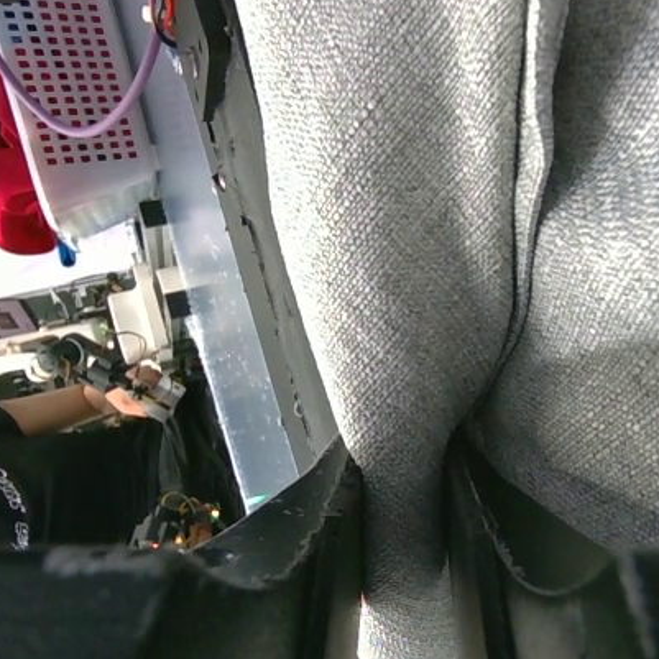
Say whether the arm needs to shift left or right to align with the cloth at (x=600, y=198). right
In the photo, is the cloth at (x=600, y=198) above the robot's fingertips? yes
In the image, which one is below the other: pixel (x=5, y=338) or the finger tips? the finger tips
